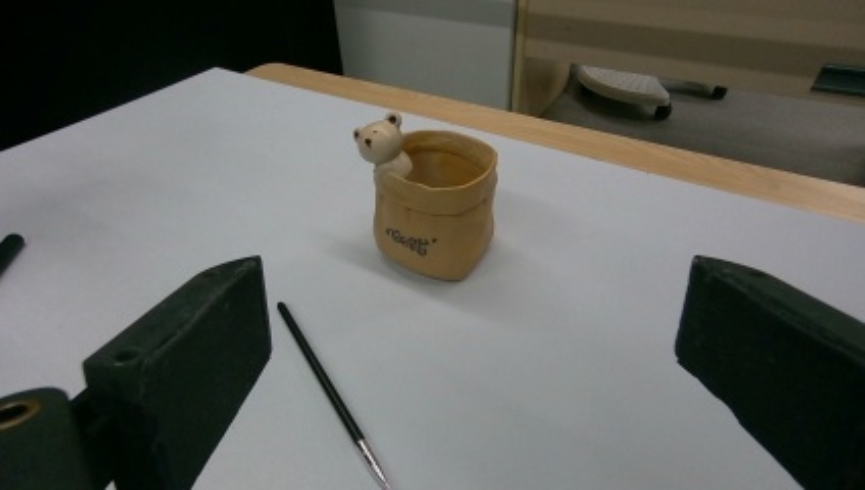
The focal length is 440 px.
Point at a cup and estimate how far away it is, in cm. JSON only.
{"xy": [437, 209], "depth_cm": 26.0}
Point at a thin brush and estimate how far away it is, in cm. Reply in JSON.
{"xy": [327, 388], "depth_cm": 24.1}
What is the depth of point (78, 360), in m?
0.27
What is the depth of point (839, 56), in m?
1.08
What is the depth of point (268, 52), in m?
1.40
